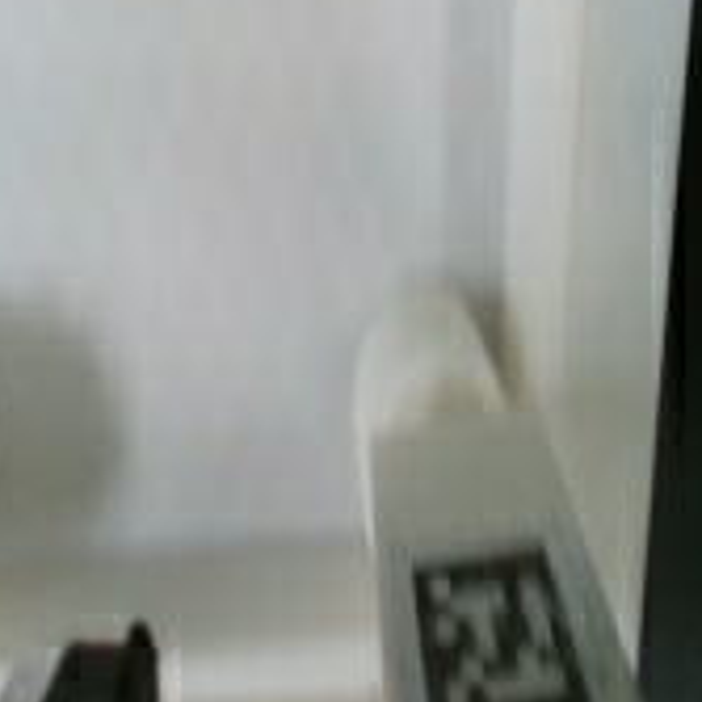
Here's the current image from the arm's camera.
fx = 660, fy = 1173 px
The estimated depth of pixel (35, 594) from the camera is 15cm.
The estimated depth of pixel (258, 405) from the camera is 16cm.
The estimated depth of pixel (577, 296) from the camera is 13cm.
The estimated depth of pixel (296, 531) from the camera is 16cm.
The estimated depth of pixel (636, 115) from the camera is 13cm.
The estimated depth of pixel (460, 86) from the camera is 15cm.
